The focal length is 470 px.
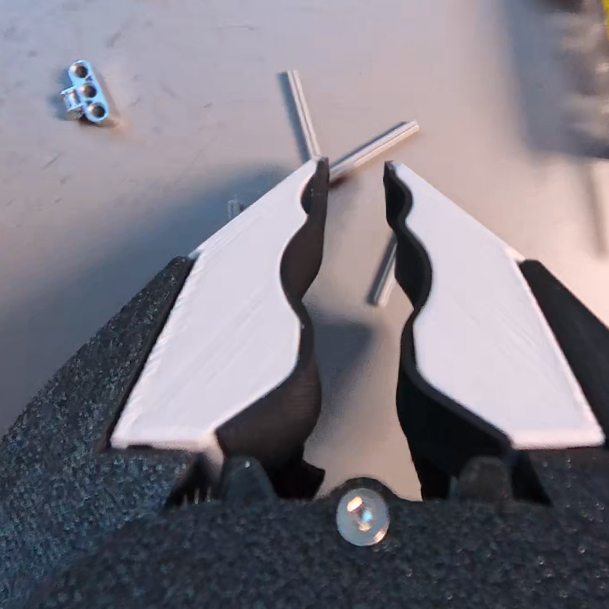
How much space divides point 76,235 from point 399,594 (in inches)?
6.26

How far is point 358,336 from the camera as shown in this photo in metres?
0.165

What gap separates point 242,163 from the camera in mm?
165

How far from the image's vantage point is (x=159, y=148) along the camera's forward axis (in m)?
0.168

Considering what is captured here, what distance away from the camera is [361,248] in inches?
6.41

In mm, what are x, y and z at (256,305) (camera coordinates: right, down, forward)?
(-8, -1, 88)

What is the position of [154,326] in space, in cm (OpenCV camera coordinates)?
(-2.5, 0.2, 8.6)

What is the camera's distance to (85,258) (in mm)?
173

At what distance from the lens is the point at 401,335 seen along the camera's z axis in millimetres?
163

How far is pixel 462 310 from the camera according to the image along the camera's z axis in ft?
0.271

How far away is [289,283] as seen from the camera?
9.7cm

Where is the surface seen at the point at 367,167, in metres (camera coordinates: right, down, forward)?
(0.023, -0.050, 0.161)

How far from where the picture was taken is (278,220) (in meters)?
0.107
